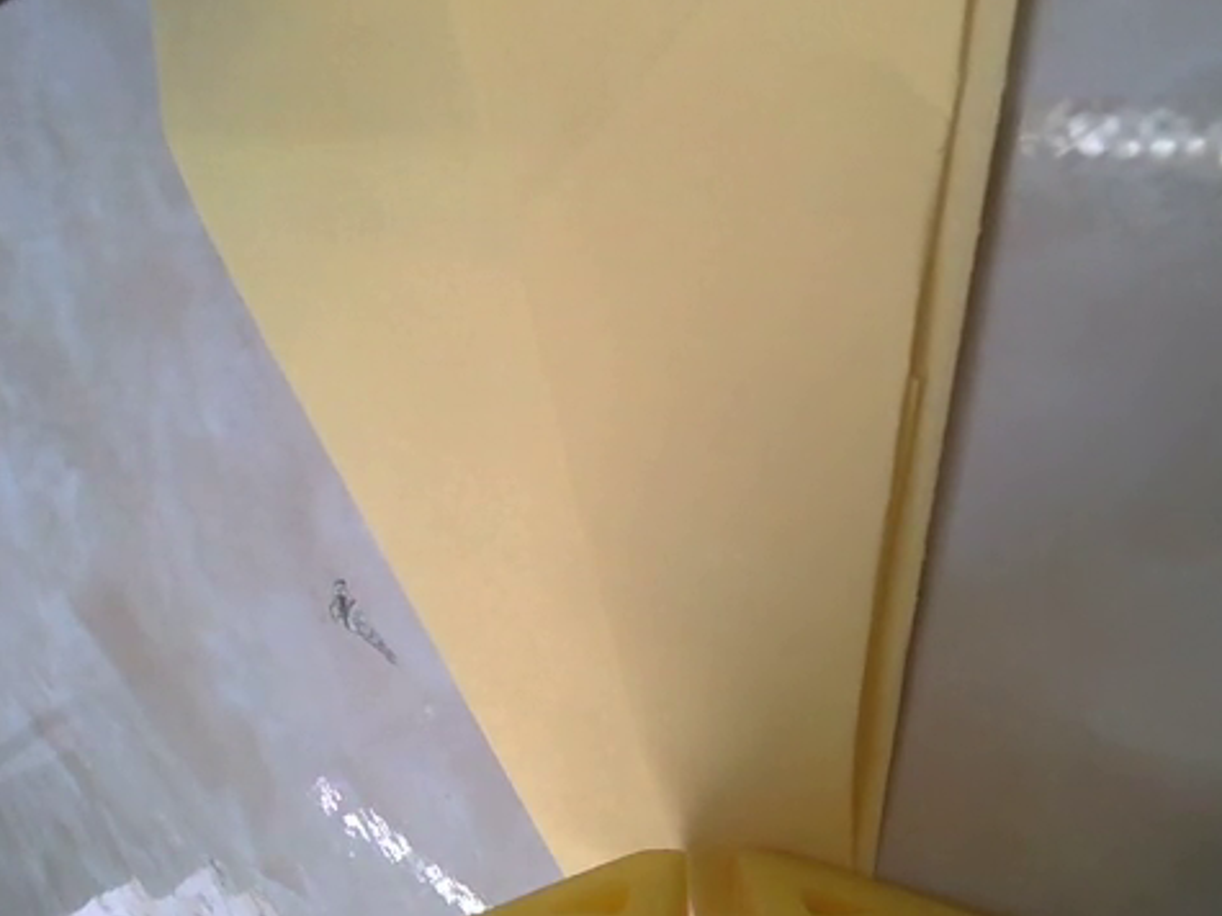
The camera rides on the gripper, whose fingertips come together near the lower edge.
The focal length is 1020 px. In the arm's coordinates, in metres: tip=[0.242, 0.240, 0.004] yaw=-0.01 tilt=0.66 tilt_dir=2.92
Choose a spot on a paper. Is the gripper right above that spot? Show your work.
Paper: at (641, 351)
Spot straight below the gripper: (725, 897)
Offset right in the image ≈ -0.006 m
Offset up in the image ≈ 0.050 m
Image right, in the arm's axes = (cos(yaw), sin(yaw)) = (cos(-0.01), sin(-0.01)) = (1.000, -0.010)
Image up, in the arm's axes = (-sin(yaw), cos(yaw)) = (0.010, 1.000)
Move = offset right * image right + offset up * image up = -0.006 * (1.000, -0.010) + 0.050 * (0.010, 1.000) = (-0.005, 0.050) m
New position = tip + move = (0.242, 0.240) + (-0.005, 0.050) = (0.237, 0.290) m
Distance to move = sqrt((-0.005)^2 + 0.050^2) = 0.050 m
Lined up (within 0.02 m)? 0.050 >= 0.02, so no
